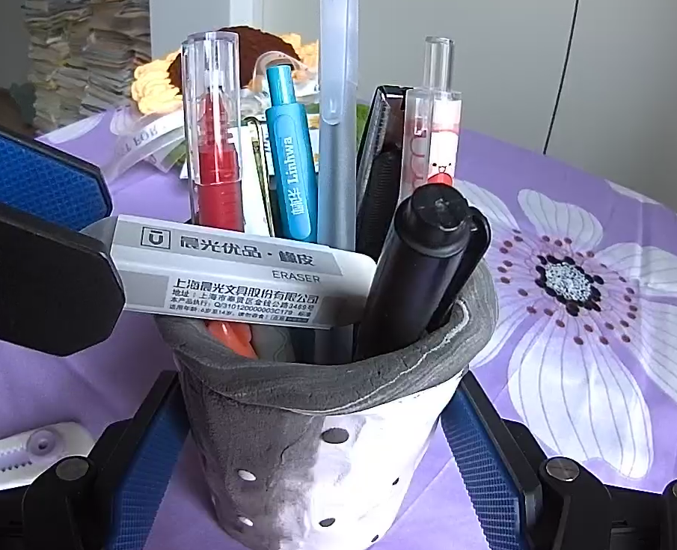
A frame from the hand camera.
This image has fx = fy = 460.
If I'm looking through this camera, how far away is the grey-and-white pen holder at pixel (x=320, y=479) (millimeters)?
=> 87 millimeters
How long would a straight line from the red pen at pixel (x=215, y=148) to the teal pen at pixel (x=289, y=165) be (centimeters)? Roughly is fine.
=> 2 centimeters
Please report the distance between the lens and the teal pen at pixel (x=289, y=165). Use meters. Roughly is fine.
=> 0.10 meters
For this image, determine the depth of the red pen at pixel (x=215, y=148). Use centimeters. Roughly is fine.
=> 9 centimeters
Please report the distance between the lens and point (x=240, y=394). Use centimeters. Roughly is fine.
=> 7 centimeters
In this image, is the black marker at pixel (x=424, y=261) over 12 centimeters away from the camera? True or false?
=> False
